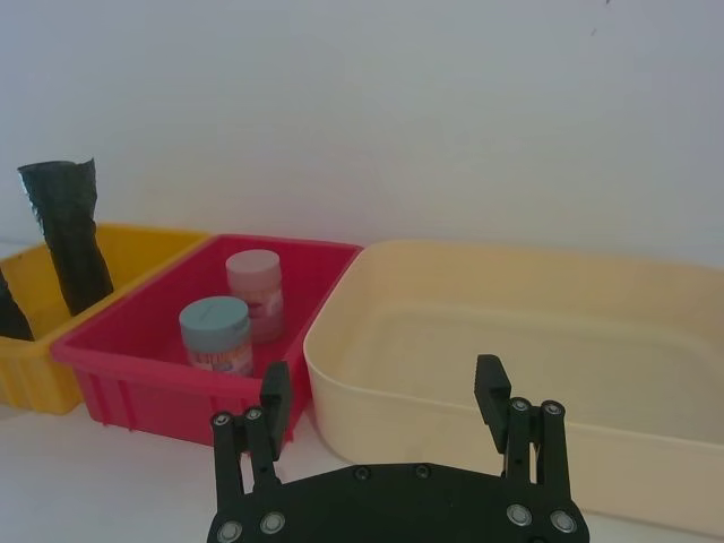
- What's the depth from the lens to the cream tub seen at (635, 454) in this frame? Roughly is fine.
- 233mm
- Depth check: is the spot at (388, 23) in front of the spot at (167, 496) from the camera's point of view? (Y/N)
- N
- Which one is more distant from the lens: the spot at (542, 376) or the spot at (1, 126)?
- The spot at (1, 126)
